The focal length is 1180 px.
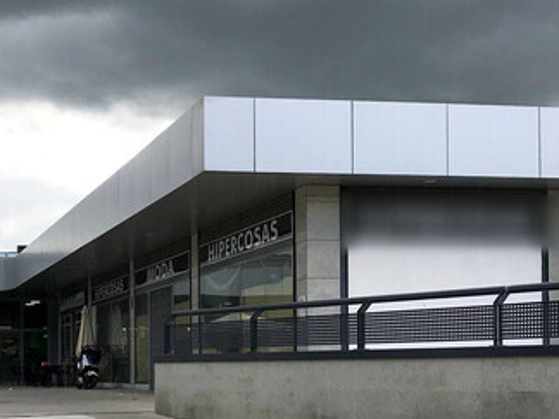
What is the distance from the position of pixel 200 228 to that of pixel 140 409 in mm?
6691

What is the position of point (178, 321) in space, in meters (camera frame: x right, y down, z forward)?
(-1.58, 1.76, 18.38)

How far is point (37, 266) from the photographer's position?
1419 inches

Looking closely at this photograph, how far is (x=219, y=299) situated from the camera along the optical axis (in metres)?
24.0

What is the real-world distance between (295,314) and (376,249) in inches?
197

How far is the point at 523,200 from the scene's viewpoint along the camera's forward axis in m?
21.1

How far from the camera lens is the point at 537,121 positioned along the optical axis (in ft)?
63.4

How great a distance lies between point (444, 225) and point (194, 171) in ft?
15.9

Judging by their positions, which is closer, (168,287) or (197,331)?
(197,331)

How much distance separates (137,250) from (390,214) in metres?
11.4

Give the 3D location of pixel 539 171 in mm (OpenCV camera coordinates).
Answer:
(4082, -581, 19400)

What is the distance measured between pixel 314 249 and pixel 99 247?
1060 centimetres

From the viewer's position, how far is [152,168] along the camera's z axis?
68.1 feet

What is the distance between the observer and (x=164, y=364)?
58.7 ft

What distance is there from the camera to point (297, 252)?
65.4 feet

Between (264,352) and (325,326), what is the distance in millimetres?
1266

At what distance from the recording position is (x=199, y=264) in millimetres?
25804

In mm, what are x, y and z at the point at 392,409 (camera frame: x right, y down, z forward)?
(1190, 2130, 12628)

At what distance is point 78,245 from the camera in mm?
28927
